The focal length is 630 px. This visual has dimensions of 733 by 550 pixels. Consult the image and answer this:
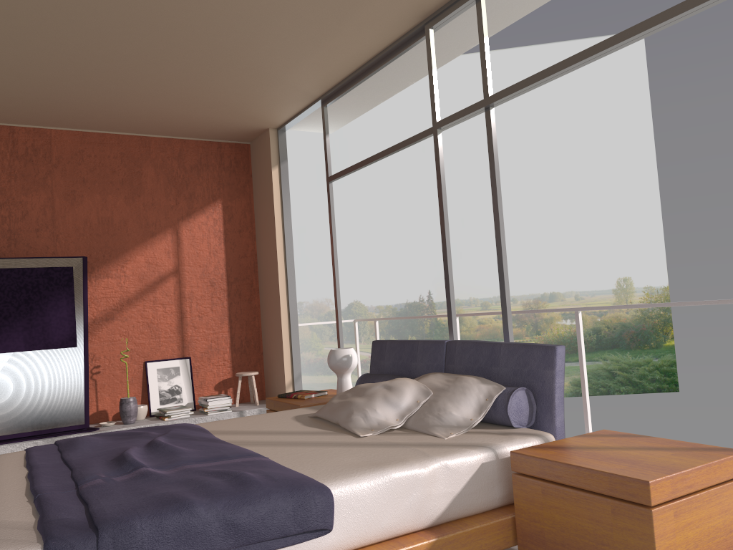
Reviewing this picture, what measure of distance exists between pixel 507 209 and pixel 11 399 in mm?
19618

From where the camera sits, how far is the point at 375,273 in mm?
23576

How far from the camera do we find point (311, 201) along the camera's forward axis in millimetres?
24079

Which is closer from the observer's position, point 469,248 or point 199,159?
point 199,159

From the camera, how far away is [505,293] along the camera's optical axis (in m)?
3.89

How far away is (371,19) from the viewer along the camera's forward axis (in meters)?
4.37

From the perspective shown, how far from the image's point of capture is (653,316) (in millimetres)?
21954

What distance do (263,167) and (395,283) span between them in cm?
1678

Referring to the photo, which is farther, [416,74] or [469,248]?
[469,248]

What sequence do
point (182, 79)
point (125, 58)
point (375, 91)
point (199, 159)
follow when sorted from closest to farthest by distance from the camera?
point (125, 58) < point (182, 79) < point (375, 91) < point (199, 159)

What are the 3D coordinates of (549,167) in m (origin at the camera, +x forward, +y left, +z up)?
(22.75, -6.55, 3.86)

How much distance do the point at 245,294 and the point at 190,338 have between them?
762mm

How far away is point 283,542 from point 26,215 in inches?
200

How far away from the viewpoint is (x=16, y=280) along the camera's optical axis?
5539 millimetres

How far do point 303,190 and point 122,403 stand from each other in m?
18.8

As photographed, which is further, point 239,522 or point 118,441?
point 118,441

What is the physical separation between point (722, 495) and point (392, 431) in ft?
4.68

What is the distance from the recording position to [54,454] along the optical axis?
3.06 meters

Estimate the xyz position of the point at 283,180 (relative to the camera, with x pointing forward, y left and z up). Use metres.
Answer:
(6.69, 0.87, 1.00)

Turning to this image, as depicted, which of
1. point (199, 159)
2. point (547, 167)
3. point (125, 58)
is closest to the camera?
point (125, 58)

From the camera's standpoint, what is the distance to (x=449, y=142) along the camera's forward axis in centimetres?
2336

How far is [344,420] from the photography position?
3224mm

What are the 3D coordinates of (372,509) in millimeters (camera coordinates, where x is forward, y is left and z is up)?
(2295, -22, -848)
